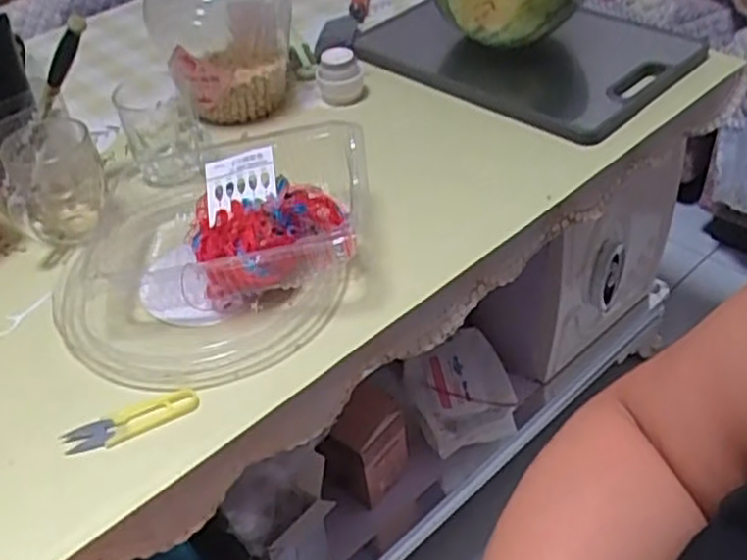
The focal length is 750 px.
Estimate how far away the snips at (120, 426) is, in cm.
52.7
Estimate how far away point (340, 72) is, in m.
0.84
